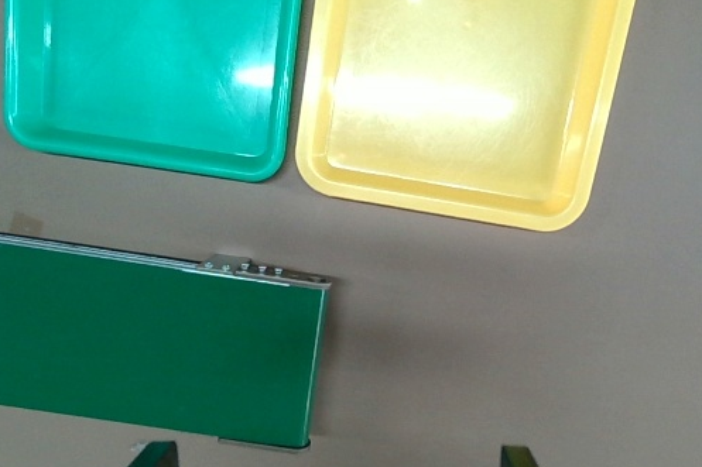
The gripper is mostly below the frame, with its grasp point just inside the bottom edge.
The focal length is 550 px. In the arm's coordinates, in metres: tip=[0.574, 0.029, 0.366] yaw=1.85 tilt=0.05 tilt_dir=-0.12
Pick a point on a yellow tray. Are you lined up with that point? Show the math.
Yellow tray: at (469, 61)
Where the gripper would land: (373, 261)
Offset right in the image ≈ 0.089 m
Offset up in the image ≈ 0.184 m
Image right, in the arm's axes = (cos(yaw), sin(yaw)) = (cos(1.85), sin(1.85)) = (-0.276, 0.961)
Image up, in the arm's axes = (-sin(yaw), cos(yaw)) = (-0.961, -0.276)
Move = offset right × image right + offset up × image up = 0.089 × (-0.276, 0.961) + 0.184 × (-0.961, -0.276) = (-0.201, 0.035) m
Target = tip + move = (0.574, 0.029) + (-0.201, 0.035) = (0.373, 0.064) m
Distance to move = √((-0.201)² + 0.035²) = 0.204 m
Lined up (within 0.02 m)? 0.204 ≥ 0.02, so no
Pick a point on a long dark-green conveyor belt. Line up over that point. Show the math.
Long dark-green conveyor belt: at (108, 350)
Where the gripper would land: (373, 261)
Offset right in the image ≈ -0.232 m
Offset up in the image ≈ -0.066 m
Image right, in the arm's axes = (cos(yaw), sin(yaw)) = (cos(1.85), sin(1.85)) = (-0.276, 0.961)
Image up, in the arm's axes = (-sin(yaw), cos(yaw)) = (-0.961, -0.276)
Move = offset right × image right + offset up × image up = -0.232 × (-0.276, 0.961) + (-0.066) × (-0.961, -0.276) = (0.127, -0.205) m
Target = tip + move = (0.574, 0.029) + (0.127, -0.205) = (0.701, -0.176) m
Distance to move = √(0.127² + (-0.205)²) = 0.241 m
Lined up to begin with (within 0.02 m)? 0.241 ≥ 0.02, so no
